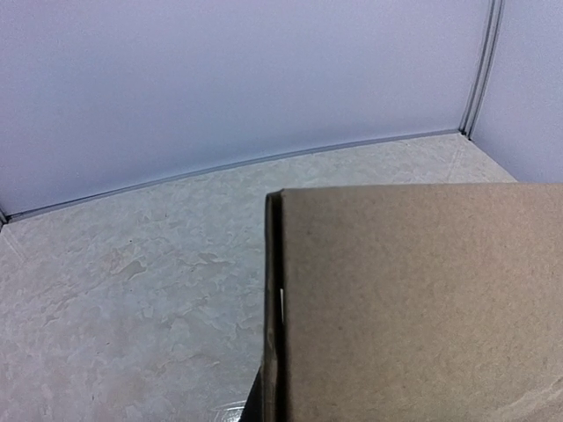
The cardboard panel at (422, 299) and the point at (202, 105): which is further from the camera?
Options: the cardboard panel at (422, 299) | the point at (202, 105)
the point at (202, 105)
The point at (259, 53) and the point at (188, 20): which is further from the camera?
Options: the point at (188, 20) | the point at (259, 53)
the point at (259, 53)
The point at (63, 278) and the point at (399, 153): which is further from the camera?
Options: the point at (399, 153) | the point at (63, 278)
the point at (399, 153)
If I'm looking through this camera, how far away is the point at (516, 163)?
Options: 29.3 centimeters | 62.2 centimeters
62.2 centimeters
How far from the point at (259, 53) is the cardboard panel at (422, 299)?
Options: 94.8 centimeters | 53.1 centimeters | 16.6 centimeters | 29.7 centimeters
53.1 centimeters
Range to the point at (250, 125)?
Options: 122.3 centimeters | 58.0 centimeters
58.0 centimeters
